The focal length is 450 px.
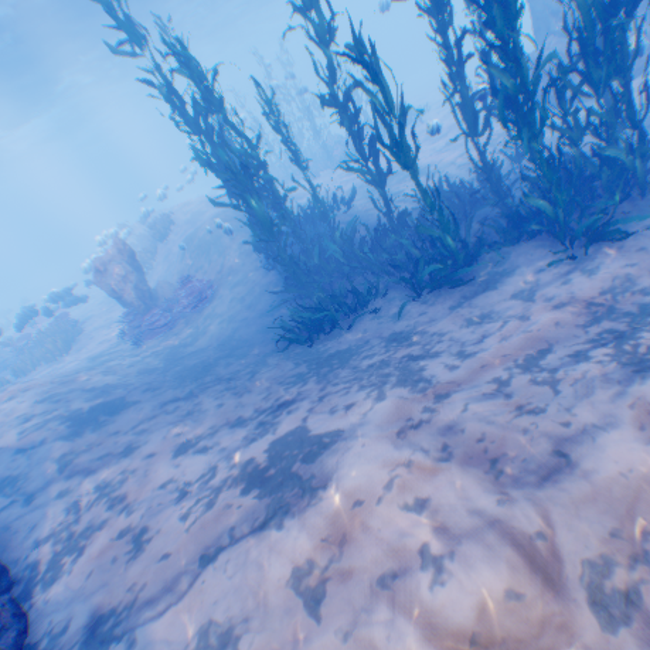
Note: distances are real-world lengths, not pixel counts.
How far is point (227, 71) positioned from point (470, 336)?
7990cm

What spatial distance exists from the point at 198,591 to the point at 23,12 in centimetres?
2803

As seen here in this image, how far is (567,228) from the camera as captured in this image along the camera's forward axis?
305 inches

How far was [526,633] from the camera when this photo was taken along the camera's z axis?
2994 millimetres

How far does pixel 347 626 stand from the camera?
3375mm

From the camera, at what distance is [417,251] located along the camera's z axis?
904 centimetres

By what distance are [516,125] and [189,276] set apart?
11646mm

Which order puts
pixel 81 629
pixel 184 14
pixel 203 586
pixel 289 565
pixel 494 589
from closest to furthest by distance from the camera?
pixel 494 589 < pixel 289 565 < pixel 203 586 < pixel 81 629 < pixel 184 14

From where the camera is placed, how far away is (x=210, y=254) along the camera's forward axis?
16.1 metres

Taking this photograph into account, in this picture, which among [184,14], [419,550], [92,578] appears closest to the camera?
[419,550]

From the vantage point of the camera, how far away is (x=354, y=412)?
532cm

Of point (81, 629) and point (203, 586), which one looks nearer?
point (203, 586)

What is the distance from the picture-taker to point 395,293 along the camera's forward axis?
9.35 m

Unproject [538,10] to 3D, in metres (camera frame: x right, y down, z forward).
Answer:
(7.99, -11.65, 16.13)

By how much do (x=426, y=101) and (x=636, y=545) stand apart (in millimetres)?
36366

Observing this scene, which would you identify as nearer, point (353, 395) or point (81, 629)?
point (81, 629)

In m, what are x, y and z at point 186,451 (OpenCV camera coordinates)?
(-1.86, 1.73, 6.42)

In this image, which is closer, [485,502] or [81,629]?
[485,502]

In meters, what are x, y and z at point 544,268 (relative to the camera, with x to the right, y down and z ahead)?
(3.77, -0.96, 7.39)

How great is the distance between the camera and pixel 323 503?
13.9 feet

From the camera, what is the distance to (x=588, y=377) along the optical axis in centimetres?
449

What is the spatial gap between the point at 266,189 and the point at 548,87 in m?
6.07

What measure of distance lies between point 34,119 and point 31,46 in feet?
61.1
